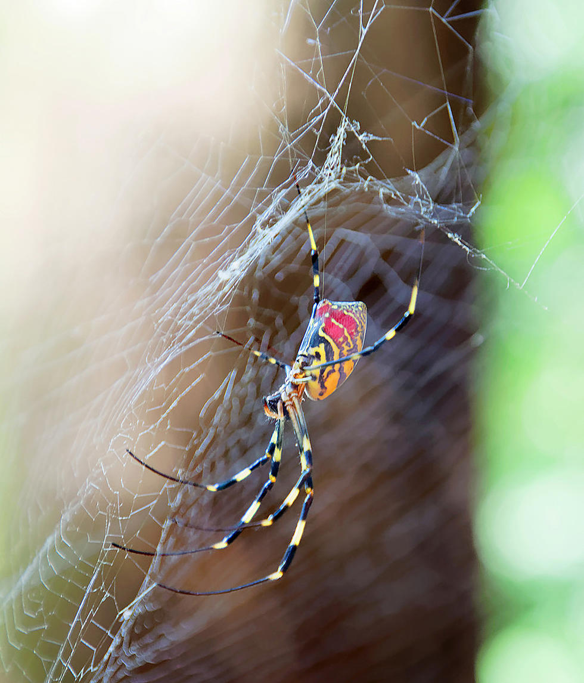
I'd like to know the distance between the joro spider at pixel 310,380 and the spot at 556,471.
3.8 cm

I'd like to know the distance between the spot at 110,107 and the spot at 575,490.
9.8 cm

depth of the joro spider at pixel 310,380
9.1 cm

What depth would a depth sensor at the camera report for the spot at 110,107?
10.4 cm

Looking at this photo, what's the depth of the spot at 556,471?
6.9 cm

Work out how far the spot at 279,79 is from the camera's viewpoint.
8.6 cm

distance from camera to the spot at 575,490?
6.7 cm

